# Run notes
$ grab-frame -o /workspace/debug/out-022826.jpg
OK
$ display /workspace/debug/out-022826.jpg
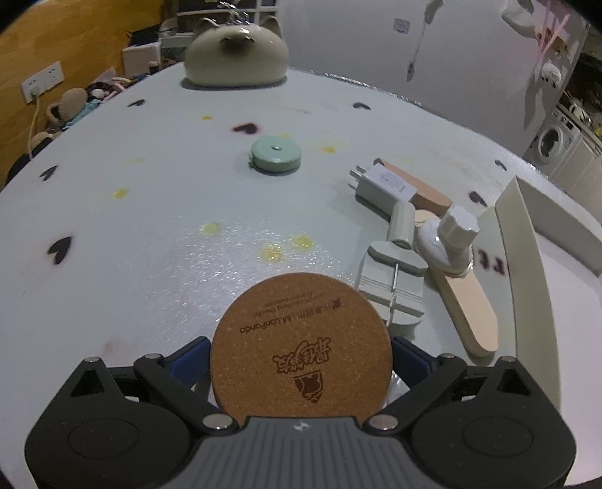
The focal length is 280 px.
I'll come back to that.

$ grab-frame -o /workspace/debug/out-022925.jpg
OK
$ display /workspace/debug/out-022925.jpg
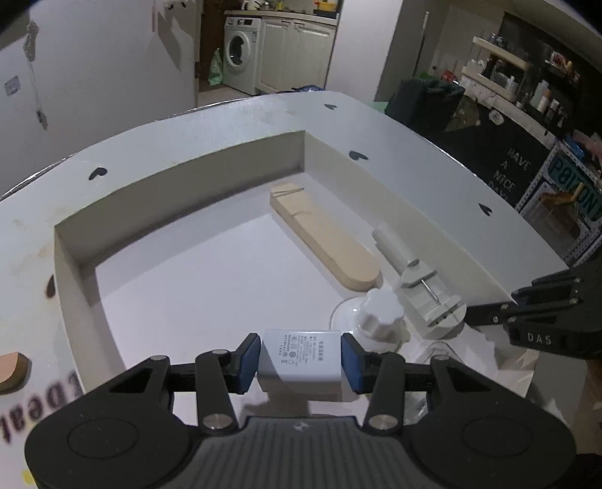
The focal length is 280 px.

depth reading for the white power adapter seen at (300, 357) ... 13.3 centimetres
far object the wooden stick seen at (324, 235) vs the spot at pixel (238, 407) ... the wooden stick seen at (324, 235)
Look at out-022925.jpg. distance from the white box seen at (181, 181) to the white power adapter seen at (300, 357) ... 18.7 centimetres
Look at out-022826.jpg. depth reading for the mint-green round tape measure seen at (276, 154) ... 24.6 centimetres
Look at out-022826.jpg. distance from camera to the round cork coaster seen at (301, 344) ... 12.0 centimetres
